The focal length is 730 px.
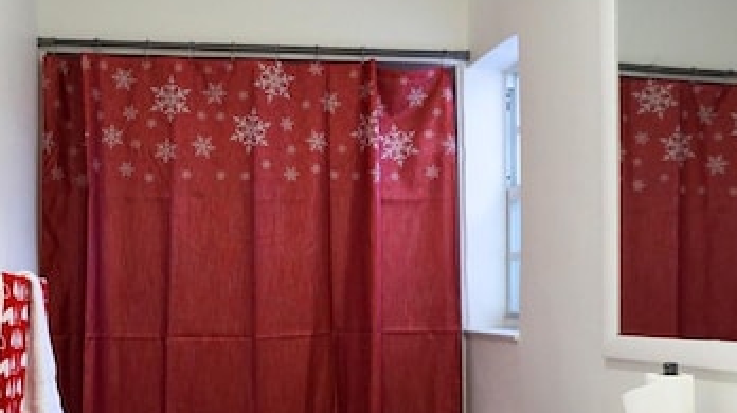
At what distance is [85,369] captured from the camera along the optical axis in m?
2.27

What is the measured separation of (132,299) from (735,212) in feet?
5.73

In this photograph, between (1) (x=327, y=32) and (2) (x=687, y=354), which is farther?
(1) (x=327, y=32)

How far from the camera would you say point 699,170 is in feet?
5.70

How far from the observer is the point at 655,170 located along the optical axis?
183cm

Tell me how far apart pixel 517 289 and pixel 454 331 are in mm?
277

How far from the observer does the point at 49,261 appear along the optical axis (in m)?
2.34

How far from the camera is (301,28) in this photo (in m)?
2.73

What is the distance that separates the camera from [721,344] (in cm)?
155

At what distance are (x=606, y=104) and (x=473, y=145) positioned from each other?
904mm

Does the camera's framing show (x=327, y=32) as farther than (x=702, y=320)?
Yes

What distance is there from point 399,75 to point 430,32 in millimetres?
228

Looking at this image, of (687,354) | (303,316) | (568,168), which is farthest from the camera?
(303,316)

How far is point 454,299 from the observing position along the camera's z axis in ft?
8.78

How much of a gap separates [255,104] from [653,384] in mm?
1616

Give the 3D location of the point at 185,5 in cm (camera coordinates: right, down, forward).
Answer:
(-66, -72, 261)

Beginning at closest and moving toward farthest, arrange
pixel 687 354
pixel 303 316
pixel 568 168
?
pixel 687 354, pixel 568 168, pixel 303 316

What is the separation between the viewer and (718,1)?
66.7 inches

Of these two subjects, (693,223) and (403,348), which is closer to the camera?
(693,223)

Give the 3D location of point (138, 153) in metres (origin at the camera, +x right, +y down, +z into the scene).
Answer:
(-0.79, -0.18, 2.45)

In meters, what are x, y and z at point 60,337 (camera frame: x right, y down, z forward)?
(-1.04, 0.44, 2.32)

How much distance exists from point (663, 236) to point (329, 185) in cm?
116

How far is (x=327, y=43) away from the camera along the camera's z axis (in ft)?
8.99
